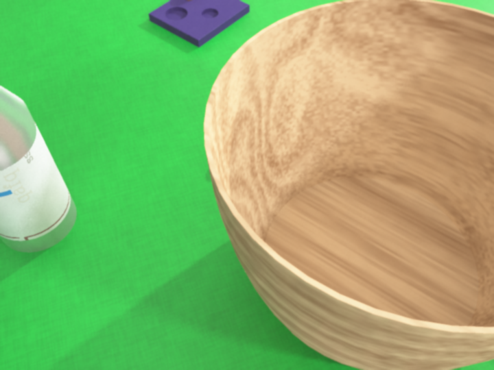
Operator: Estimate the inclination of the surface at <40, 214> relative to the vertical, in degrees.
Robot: 0
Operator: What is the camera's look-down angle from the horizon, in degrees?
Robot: 53
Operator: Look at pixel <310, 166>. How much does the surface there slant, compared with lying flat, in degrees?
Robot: 71
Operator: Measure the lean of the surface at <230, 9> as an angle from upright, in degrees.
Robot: 90
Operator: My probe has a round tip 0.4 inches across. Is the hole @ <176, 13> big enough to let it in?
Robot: yes
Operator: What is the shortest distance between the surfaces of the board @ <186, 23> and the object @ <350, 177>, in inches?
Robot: 7.0
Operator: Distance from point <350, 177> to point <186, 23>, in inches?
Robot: 8.8
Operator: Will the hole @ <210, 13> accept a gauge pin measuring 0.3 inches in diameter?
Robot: yes
